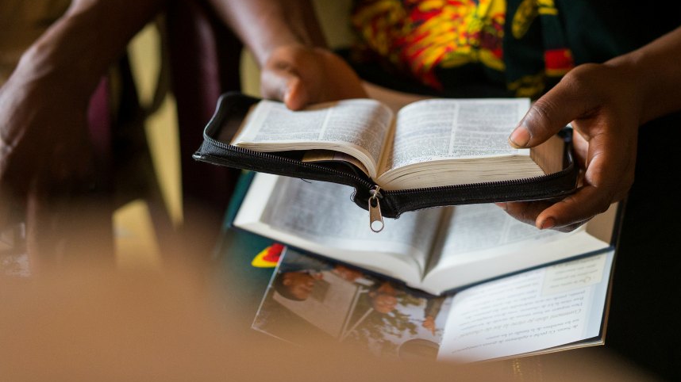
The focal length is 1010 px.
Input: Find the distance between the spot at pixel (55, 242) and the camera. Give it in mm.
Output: 736 millimeters
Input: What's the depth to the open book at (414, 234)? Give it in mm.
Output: 706 millimeters
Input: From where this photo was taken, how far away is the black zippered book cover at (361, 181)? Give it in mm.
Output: 631 millimeters
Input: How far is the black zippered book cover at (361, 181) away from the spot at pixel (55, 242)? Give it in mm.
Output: 254 millimeters
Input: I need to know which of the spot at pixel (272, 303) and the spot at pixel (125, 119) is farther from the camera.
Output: The spot at pixel (125, 119)
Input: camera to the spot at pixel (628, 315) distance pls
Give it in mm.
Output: 666 millimeters
